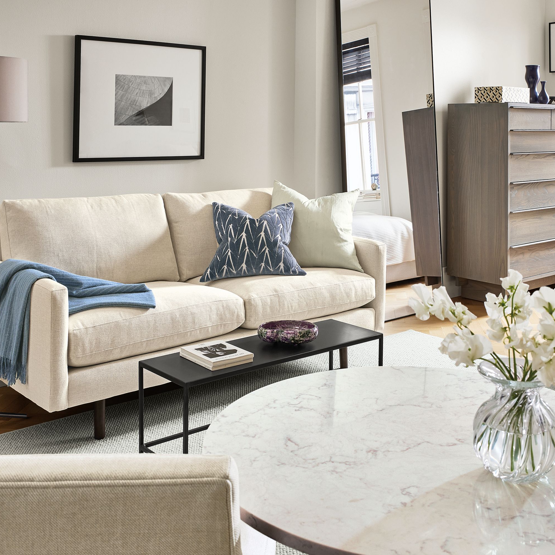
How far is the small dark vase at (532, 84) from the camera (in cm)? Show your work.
Opposite edges: (532, 64), (532, 103)
Actual size ≈ 28.1 cm
Apparent size = 103 − 64 = 39 px
Focal length ≈ 680 px
Distance from the camera = focal length × actual size / apparent size = 680 × 28.1 / 39 = 489.9 cm
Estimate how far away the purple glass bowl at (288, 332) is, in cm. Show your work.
Opposite edges: (257, 332), (318, 332)
Actual size ≈ 23.8 cm
Apparent size = 318 − 257 = 61 px
Distance from the camera = focal length × actual size / apparent size = 680 × 23.8 / 61 = 265.3 cm
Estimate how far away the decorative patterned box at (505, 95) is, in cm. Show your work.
Opposite edges: (474, 94), (529, 94)
Actual size ≈ 38.5 cm
Apparent size = 529 − 474 = 55 px
Distance from the camera = focal length × actual size / apparent size = 680 × 38.5 / 55 = 476.0 cm
